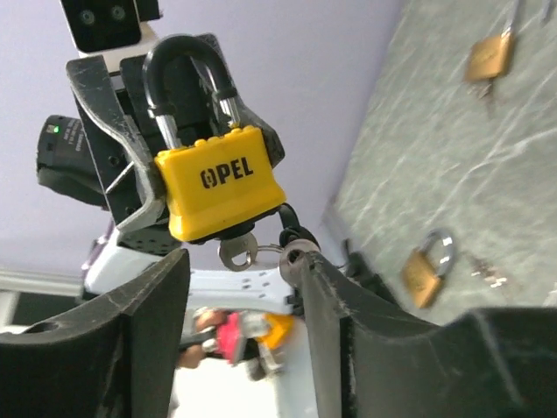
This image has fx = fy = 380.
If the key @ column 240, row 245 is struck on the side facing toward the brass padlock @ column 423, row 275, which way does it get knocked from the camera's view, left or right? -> Left
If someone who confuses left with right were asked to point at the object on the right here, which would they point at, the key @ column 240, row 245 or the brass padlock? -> The key
